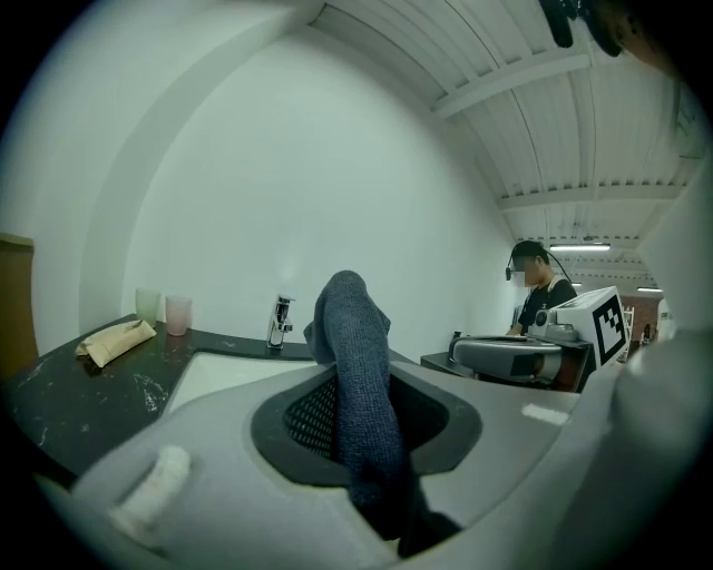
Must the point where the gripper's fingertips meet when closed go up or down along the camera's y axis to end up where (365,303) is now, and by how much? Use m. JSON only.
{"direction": "up", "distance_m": 0.040}

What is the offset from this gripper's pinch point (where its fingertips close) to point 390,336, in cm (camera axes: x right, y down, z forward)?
(15.5, 22.2, 71.7)

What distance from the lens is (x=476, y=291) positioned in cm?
142.2

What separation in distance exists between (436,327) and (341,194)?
98.0cm

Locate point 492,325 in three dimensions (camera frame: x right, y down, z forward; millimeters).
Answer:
(1823, 581, 1891)

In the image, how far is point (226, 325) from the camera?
445mm

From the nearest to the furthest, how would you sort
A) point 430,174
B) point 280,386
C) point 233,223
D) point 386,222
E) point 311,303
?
point 280,386 → point 233,223 → point 311,303 → point 386,222 → point 430,174

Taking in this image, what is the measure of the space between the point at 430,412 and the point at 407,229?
89.8 cm

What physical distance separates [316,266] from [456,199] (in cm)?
125.9

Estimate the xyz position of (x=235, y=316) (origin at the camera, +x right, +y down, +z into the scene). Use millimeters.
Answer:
(-390, 108, 461)

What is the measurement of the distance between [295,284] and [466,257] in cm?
133.5

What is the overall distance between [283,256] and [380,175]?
0.616m

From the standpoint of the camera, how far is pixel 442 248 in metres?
1.051

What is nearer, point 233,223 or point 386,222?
point 233,223

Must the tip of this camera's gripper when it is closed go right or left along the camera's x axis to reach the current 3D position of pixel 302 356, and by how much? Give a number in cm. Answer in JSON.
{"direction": "left", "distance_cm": 18.4}

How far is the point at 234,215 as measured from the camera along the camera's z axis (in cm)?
44.3

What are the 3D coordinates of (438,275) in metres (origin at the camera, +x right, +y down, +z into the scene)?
(0.519, -0.048, 1.032)

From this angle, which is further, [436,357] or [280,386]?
[436,357]

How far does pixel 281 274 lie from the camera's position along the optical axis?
21.32 inches

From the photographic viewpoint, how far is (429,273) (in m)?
0.975

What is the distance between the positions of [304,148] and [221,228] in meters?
0.441

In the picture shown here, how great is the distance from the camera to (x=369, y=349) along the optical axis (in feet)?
0.301

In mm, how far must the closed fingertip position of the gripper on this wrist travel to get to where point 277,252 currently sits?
529

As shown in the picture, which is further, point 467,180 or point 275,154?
point 467,180

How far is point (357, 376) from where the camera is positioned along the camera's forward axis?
8.3cm

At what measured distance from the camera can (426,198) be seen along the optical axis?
0.948m

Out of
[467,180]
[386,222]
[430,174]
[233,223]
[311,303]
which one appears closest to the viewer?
[233,223]
